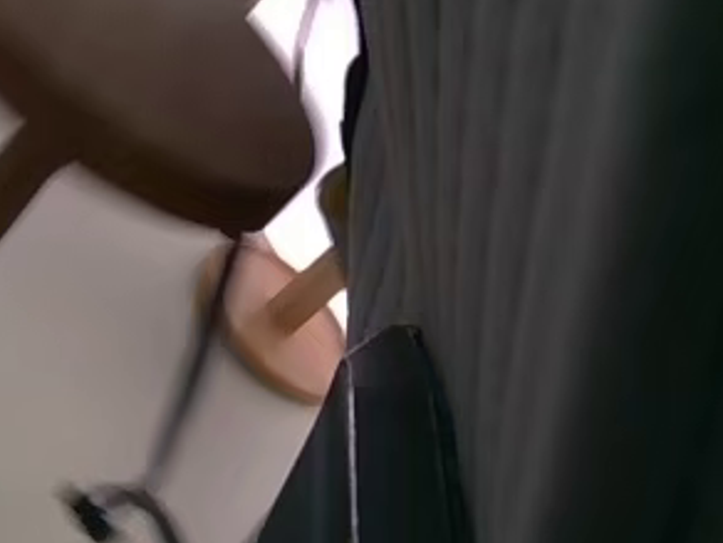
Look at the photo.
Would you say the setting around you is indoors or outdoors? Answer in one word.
Indoors

What's the depth to the point at (625,83)? Use a full sentence.
Measured from the camera, the point at (625,83) is 5.9 cm away.

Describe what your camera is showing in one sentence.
A blurry close-up shows dark grey ribbed material on the right, a light wooden disc with a post, a larger brown object at the upper left, and a thin dark cord against a pale surface.

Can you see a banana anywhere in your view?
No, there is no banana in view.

